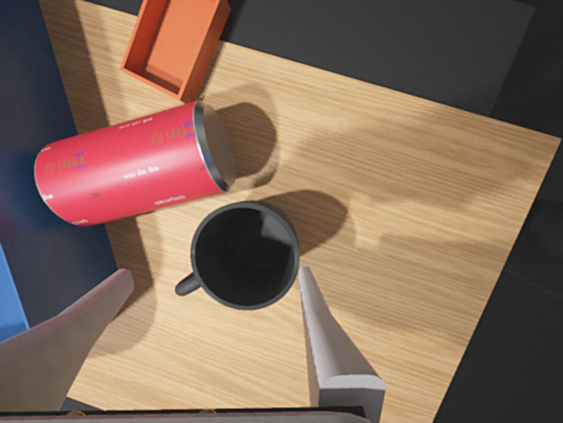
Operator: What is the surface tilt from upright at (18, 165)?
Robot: About 0°.
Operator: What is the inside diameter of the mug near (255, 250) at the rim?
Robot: About 6.6 cm.
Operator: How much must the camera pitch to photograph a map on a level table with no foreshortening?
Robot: About 10°.
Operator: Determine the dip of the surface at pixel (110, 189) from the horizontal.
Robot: About 25°.
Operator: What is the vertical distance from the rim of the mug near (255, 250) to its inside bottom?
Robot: About 5.9 cm.
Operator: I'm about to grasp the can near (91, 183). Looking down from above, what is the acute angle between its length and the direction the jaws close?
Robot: About 13°.
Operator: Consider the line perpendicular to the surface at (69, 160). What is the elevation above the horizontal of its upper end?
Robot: About 71°.
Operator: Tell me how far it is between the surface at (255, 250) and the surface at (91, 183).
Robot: About 12.8 cm.
